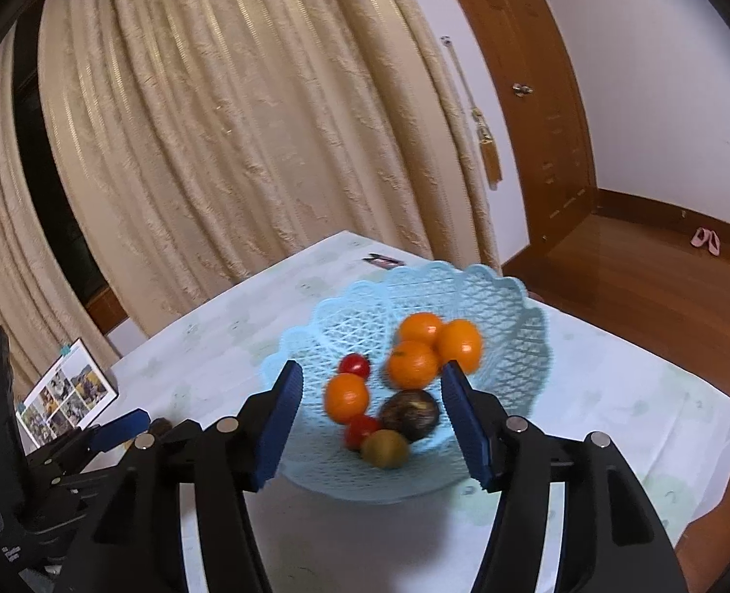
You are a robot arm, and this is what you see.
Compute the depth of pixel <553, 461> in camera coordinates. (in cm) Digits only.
6.1
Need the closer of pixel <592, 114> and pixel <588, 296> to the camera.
pixel <588, 296>
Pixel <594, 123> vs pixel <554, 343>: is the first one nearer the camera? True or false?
false
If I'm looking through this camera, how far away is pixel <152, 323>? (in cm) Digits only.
69.0
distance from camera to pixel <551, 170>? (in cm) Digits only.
135.3
